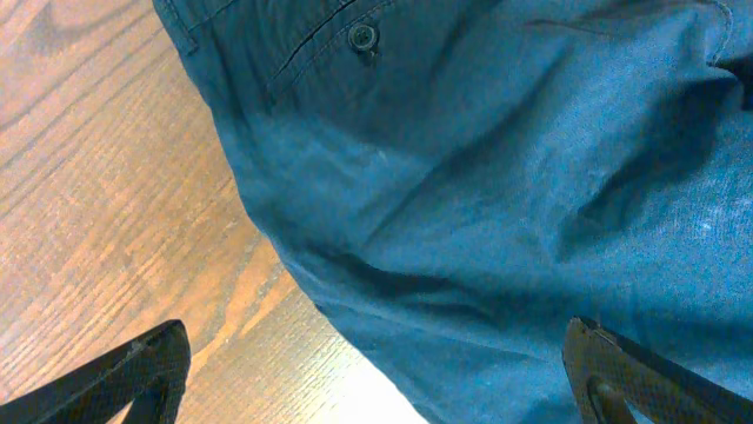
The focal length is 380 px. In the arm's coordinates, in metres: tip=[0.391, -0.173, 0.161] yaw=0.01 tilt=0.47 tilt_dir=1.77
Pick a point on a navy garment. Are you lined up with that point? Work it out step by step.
Navy garment: pixel (490, 148)
Going straight down, the gripper lands at: (393, 280)
Gap right in the picture ~ 0.047 m
Gap up in the picture ~ 0.068 m
Picture right, in the arm's axes = (cos(yaw), sin(yaw)) = (cos(0.01), sin(0.01)) = (1.000, 0.010)
Picture up, in the arm's axes = (-sin(yaw), cos(yaw)) = (-0.010, 1.000)
Move = gap right * picture right + gap up * picture up = 0.047 * (1.000, 0.010) + 0.068 * (-0.010, 1.000) = (0.046, 0.068) m
Target = tip + move = (0.391, -0.173) + (0.046, 0.068) = (0.437, -0.105) m
Distance to move = sqrt(0.046**2 + 0.068**2) = 0.082 m
Lined up (within 0.02 m)? 0.082 >= 0.02, so no
